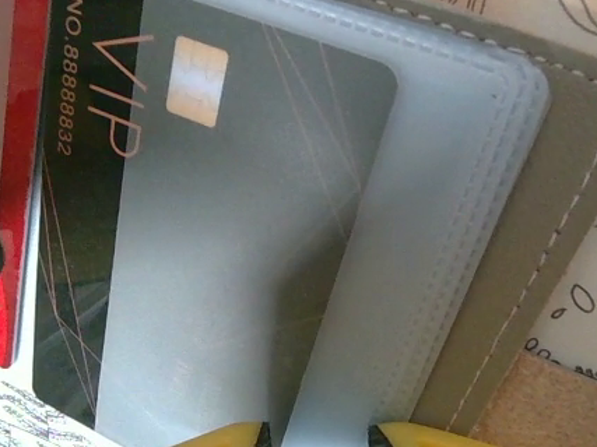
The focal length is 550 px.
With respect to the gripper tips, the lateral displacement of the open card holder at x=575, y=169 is 32mm right.
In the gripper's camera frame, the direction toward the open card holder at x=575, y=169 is up.
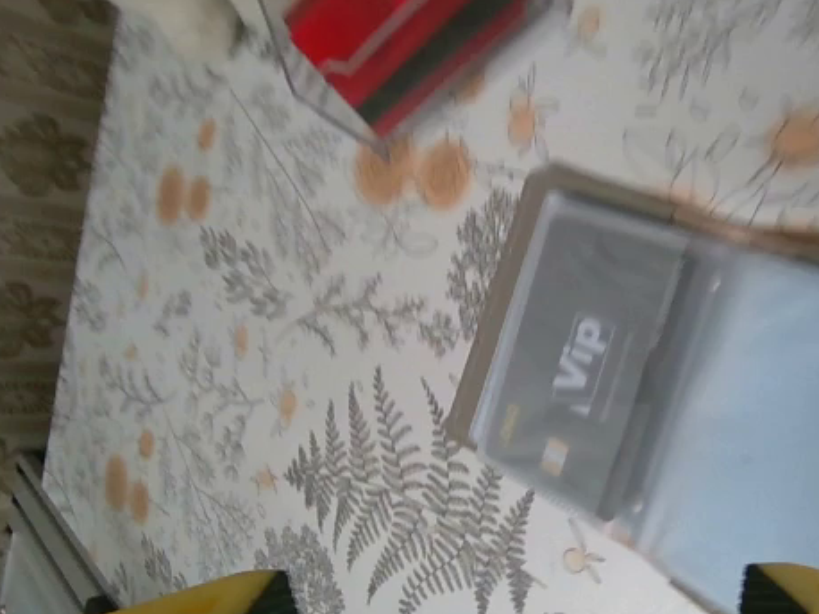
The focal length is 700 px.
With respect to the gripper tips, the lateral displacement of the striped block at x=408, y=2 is 36mm left.
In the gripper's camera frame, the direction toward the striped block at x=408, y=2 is up.
